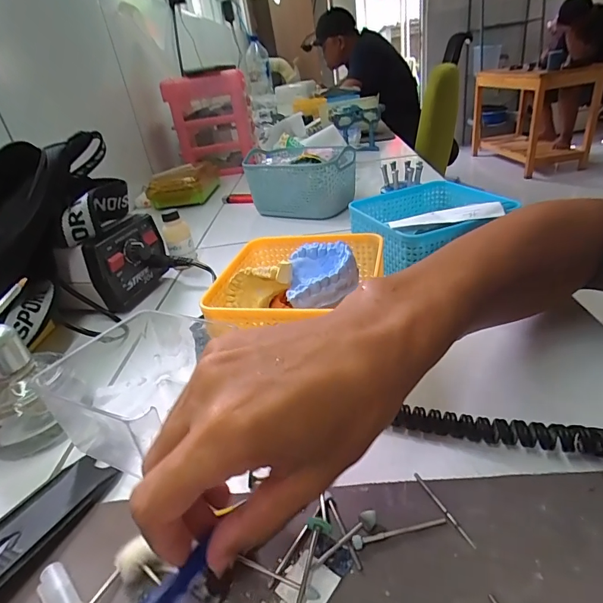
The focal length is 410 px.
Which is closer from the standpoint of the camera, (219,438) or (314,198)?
(219,438)

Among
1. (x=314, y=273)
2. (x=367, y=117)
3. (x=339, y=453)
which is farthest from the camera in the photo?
(x=367, y=117)

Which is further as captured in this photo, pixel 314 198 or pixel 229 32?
pixel 229 32

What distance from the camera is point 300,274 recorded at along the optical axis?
0.331m

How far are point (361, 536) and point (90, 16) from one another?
3.380 ft

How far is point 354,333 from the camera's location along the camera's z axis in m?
0.182

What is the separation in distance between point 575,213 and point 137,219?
16.38 inches

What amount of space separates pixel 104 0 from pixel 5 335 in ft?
2.687

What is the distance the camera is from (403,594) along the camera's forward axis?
0.178 m

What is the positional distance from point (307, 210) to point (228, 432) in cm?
49.9

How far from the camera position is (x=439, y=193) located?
0.482 m

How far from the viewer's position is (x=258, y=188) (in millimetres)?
636

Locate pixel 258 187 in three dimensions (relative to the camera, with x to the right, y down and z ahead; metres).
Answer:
(-0.067, -0.178, 0.634)

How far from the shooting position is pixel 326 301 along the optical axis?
0.967ft

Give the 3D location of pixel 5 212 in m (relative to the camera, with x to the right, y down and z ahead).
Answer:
(-0.258, -0.077, 0.353)

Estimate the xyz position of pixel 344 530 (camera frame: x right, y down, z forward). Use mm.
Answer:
(22, 115, 204)

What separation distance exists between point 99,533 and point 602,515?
0.261m

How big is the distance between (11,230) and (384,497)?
1.215 ft

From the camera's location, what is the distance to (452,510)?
206 mm

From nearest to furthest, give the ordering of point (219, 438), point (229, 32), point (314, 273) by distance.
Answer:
1. point (219, 438)
2. point (314, 273)
3. point (229, 32)

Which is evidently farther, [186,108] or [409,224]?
[186,108]

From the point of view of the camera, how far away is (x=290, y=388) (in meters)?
0.156

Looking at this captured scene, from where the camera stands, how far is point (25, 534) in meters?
0.219
